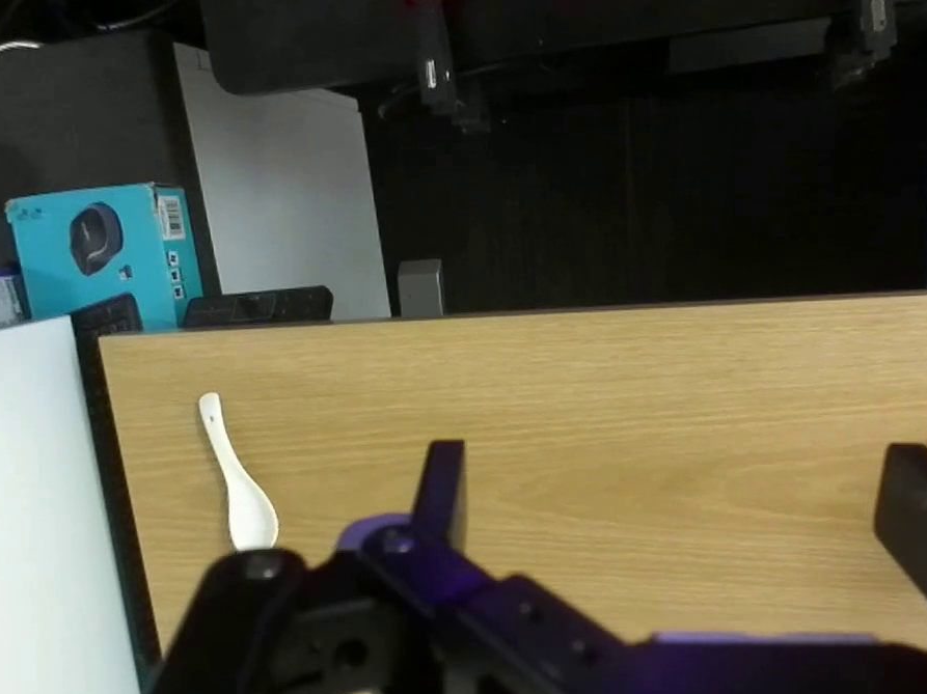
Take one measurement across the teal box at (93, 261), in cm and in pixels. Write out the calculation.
Real size ≈ 17.7 cm
Endpoints: (21, 269), (196, 252)
Apparent size = √((196 − 21)² + (269 − 252)²) = 176 px
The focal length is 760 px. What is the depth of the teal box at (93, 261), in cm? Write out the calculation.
Depth = focal length × real size ÷ apparent size = 760 × 17.7 ÷ 176 = 76.4 cm
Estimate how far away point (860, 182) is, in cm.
118.5
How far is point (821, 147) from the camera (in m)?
1.181
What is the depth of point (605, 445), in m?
0.581
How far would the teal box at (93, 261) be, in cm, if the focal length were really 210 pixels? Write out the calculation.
Depth = focal length × real size ÷ apparent size = 210 × 17.7 ÷ 176 = 21.1 cm
